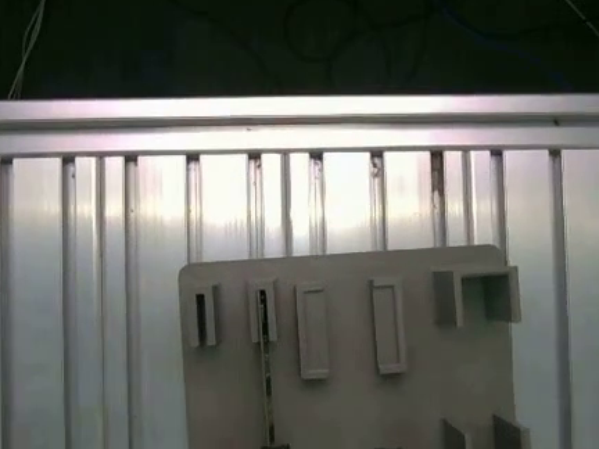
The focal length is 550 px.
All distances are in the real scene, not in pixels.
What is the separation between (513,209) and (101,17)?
3.595ft

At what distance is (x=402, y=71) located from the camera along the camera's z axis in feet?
3.98

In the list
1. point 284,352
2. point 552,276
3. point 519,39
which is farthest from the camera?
point 519,39

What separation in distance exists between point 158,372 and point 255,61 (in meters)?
0.96

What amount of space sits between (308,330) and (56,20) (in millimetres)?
1128

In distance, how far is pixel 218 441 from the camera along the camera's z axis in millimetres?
333

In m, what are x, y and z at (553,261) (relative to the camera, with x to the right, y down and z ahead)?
(0.169, 0.025, 0.363)

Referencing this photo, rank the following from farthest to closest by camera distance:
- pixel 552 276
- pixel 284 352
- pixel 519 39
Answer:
1. pixel 519 39
2. pixel 552 276
3. pixel 284 352

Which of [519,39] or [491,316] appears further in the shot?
[519,39]

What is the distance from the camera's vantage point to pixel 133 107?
358mm

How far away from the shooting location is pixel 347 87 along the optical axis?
1.20 meters

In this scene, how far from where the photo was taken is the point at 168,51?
1.19 m

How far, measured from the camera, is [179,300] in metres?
0.35

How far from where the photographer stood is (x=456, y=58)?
1.22 metres

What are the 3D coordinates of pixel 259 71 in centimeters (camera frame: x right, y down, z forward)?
(-8.5, -32.7, 119.8)

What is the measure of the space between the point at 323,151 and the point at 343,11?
3.130 feet

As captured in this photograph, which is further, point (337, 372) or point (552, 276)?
point (552, 276)

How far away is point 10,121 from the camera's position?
1.159ft

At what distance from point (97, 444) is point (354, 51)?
3.422 ft

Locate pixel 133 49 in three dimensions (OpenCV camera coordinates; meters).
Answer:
(-0.354, -0.374, 1.191)

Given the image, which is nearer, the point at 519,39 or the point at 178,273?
the point at 178,273

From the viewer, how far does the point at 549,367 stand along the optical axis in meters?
0.35

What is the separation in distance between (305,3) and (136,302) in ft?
3.36
